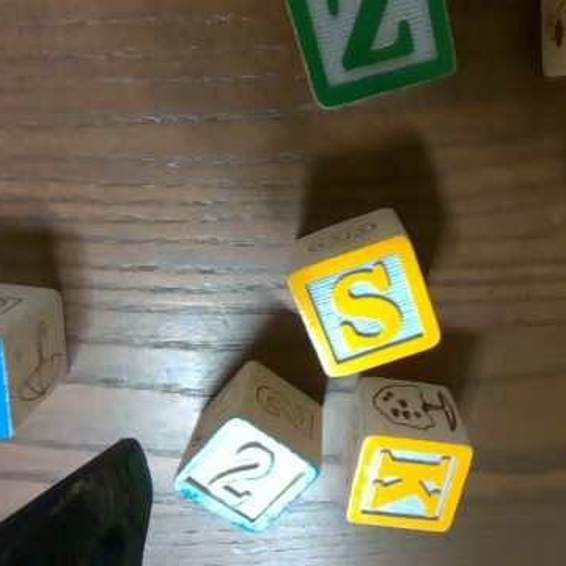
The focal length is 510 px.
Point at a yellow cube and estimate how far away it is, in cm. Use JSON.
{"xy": [357, 282], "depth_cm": 11.8}
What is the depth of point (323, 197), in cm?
14.2
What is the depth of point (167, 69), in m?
0.129
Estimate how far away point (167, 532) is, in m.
0.181
